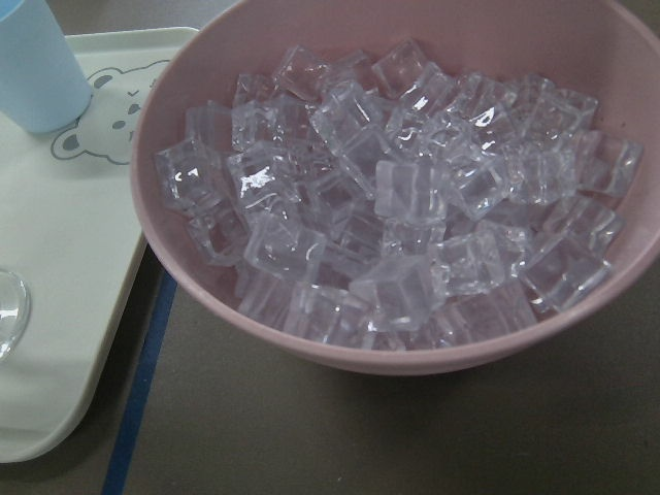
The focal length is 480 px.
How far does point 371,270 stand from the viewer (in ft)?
0.58

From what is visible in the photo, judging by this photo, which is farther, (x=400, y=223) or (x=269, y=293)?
(x=400, y=223)

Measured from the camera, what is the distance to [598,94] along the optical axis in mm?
203

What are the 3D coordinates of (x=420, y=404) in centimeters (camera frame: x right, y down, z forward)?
(4.0, 6.8, 21.3)

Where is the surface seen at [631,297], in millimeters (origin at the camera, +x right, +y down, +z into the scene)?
(141, 22, 224)

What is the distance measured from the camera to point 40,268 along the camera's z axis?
281 mm

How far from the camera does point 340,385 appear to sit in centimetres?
22.2

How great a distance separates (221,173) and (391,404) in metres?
0.13

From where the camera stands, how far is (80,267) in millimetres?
277

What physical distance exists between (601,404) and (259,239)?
0.522 ft

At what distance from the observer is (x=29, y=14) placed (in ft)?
0.94

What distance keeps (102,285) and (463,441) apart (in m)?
0.20

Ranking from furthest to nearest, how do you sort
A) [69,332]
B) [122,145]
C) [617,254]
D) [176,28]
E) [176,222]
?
1. [176,28]
2. [122,145]
3. [69,332]
4. [176,222]
5. [617,254]

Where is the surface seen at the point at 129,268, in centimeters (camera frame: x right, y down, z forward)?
(-10.9, 1.0, 25.9)

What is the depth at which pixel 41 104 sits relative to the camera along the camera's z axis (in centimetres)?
32.3

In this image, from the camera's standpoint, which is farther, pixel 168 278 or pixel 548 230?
pixel 168 278

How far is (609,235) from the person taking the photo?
16.5cm

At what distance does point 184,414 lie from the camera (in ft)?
0.74

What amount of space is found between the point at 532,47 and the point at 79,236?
268 millimetres

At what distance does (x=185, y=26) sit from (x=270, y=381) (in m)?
0.30

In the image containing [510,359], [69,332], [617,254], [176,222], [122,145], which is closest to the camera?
[617,254]

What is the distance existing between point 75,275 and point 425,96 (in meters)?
0.22

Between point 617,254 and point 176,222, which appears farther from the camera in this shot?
point 176,222
